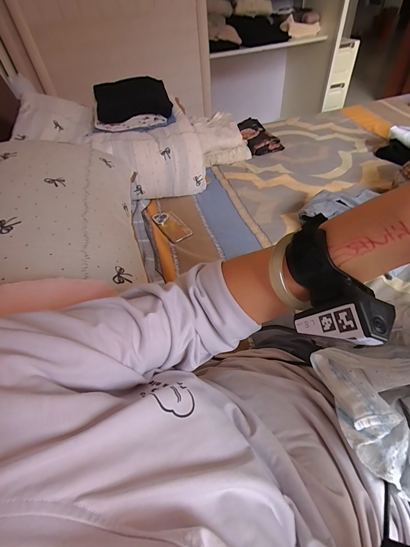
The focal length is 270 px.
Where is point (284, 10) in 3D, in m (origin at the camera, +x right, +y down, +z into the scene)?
(0.508, -1.684, 1.720)

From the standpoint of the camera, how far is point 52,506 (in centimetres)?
14.7

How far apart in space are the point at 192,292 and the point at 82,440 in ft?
0.509

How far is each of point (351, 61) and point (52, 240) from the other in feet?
7.353

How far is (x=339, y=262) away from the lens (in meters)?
0.193

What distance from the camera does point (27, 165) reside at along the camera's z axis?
581 mm

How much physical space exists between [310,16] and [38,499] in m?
2.410

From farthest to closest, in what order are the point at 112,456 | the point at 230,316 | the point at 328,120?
the point at 328,120 > the point at 230,316 > the point at 112,456

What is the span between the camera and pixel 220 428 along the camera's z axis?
0.813ft

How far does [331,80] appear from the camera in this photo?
1810mm

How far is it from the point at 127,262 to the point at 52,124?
28.46 inches

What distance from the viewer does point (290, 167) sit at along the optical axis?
1134 mm

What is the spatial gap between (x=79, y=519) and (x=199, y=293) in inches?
7.34

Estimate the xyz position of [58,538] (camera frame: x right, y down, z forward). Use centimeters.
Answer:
(-7.6, 13.7, 13.9)

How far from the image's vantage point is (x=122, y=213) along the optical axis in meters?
0.643

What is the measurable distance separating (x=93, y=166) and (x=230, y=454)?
0.680 metres

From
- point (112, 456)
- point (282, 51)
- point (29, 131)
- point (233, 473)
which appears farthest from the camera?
point (282, 51)

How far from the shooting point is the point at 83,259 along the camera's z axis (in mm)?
466

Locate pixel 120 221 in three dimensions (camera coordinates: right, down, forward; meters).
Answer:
(-0.191, -0.118, 0.612)

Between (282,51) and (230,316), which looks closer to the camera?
(230,316)

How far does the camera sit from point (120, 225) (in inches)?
23.60

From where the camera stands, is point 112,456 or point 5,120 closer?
point 112,456

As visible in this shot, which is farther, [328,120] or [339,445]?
[328,120]
